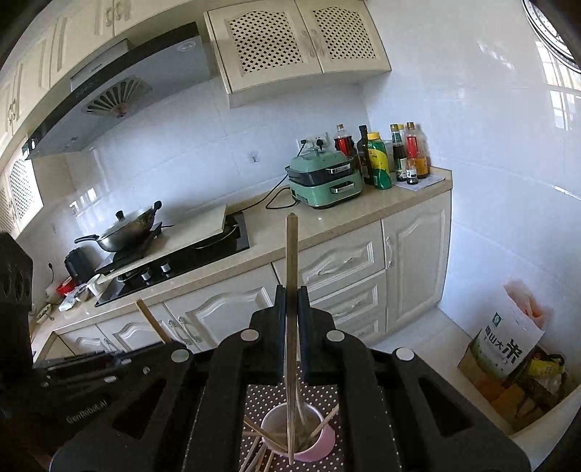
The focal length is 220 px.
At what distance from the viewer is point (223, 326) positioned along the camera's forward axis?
737mm

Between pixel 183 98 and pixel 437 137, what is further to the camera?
pixel 183 98

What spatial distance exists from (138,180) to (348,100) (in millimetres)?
1235

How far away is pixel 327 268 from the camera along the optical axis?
2.447 ft

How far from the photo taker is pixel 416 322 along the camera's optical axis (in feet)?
3.48

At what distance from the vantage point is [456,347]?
0.81 m

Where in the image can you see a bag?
(508, 356)

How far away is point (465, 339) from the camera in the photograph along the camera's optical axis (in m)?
0.82

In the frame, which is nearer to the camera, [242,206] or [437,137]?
[437,137]

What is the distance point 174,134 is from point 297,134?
2.108 feet

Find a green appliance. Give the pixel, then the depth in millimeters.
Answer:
(325, 180), 769 millimeters

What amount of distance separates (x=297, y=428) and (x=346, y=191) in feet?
2.43

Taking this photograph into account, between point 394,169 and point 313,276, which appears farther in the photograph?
point 394,169

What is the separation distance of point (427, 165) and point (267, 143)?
794mm

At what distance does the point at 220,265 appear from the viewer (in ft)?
2.22

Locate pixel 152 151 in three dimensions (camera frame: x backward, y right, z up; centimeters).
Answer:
(-93.5, -70.8, 44.0)

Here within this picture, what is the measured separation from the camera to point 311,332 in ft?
0.27

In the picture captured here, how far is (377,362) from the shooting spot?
6.7cm

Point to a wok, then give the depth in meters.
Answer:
[127,229], 0.714 meters

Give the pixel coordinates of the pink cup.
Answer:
(320, 441)

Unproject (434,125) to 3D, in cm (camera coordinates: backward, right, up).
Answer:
(-70.8, 60.5, 46.7)
